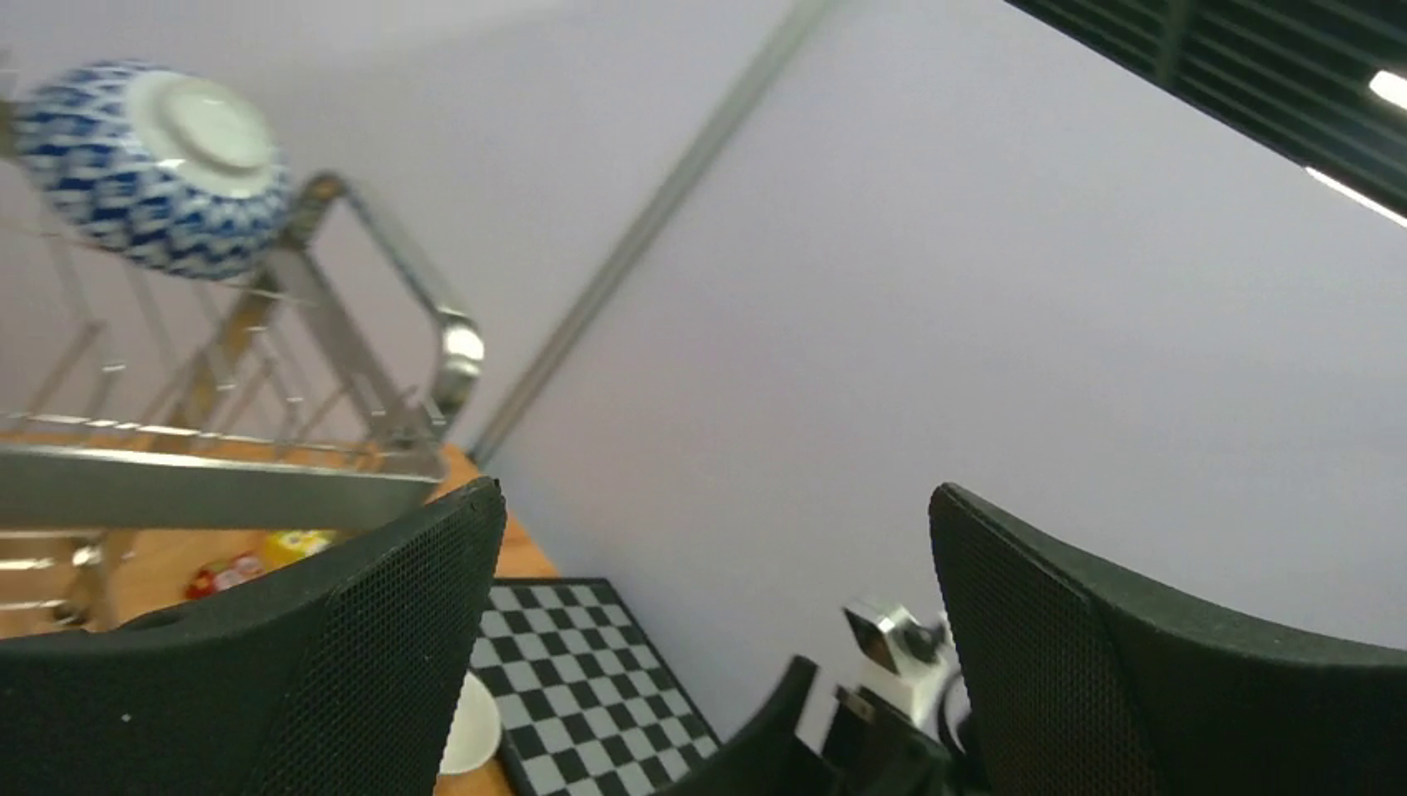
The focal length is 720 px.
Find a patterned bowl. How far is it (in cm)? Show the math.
Position in the image: (148, 150)
Opposite edges: (123, 255), (176, 74)
Size in pixels = √((176 - 123)² + (255 - 74)²) = 189 px
Actual size ≈ 9.2 cm
Distance from the camera = focal length × actual size / size in pixels = 720 × 9.2 / 189 = 35.0 cm
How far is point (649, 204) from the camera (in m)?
1.024
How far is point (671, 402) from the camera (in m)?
1.005
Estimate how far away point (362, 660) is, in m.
0.090
